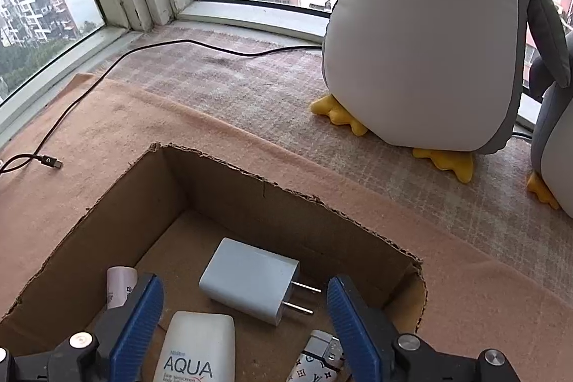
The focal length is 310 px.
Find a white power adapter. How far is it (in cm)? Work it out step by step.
Pixel: (249, 279)
Endpoints: (248, 314), (274, 253)
Size in pixels = sqrt((274 - 248)^2 + (314 - 253)^2) = 66 px
Actual size: about 3.5 cm
Distance from the camera = focal length * actual size / size in pixels = 310 * 3.5 / 66 = 16.4 cm
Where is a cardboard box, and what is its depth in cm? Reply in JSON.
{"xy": [167, 213], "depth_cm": 21.2}
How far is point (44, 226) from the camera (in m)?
0.245
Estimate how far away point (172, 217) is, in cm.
21.6
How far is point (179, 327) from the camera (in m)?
0.158
